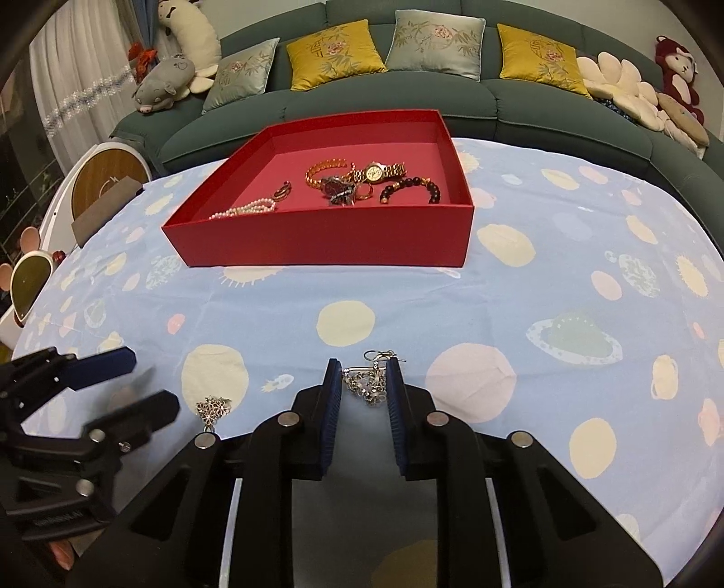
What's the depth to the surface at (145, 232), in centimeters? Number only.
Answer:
30.3
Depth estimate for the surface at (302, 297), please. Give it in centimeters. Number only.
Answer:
18.1
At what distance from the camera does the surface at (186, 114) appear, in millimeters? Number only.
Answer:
1014
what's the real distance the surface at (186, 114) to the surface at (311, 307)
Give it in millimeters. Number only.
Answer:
1546
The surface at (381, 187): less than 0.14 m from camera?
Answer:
No.
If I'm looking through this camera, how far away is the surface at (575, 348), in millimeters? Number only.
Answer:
128
